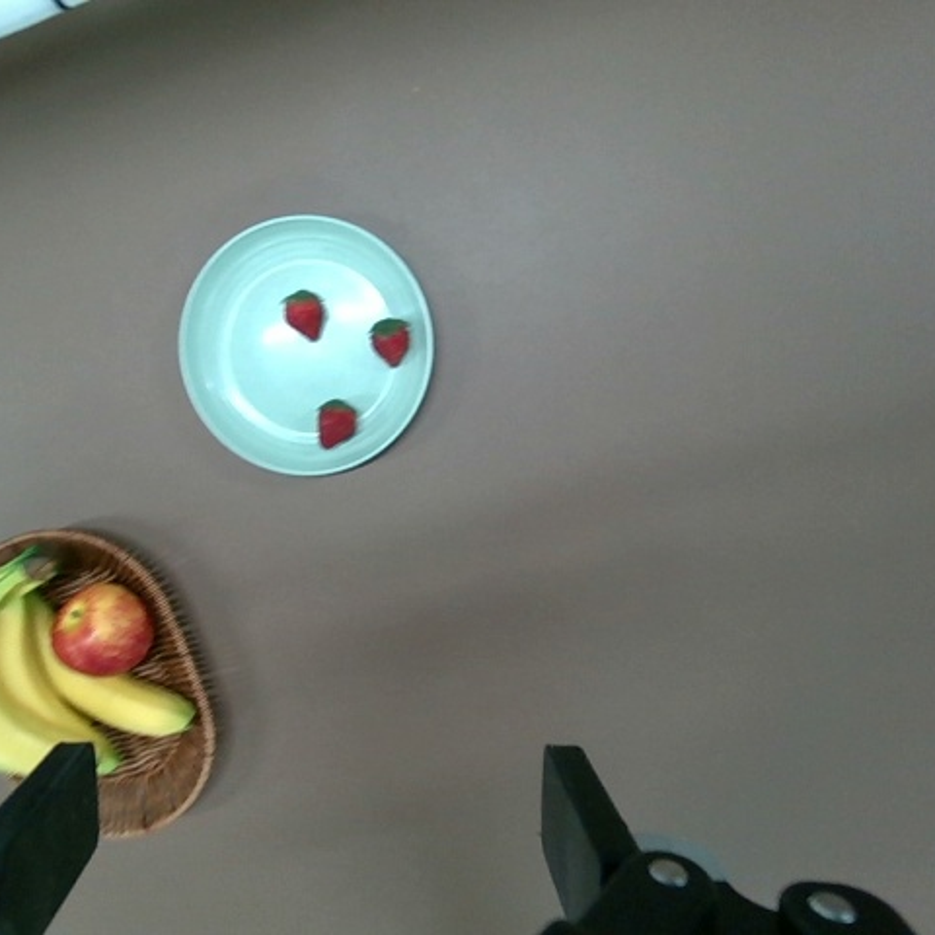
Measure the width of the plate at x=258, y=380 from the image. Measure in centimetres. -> About 19.9cm across.
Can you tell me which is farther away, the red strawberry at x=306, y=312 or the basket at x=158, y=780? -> The basket sits farther back.
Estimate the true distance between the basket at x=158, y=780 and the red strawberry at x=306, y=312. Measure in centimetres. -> I get 42.5cm.
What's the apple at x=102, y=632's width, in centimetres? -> Just about 7.2cm.
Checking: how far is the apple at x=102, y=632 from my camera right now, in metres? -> 0.583m.
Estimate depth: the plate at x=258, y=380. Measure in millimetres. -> 603mm or so.
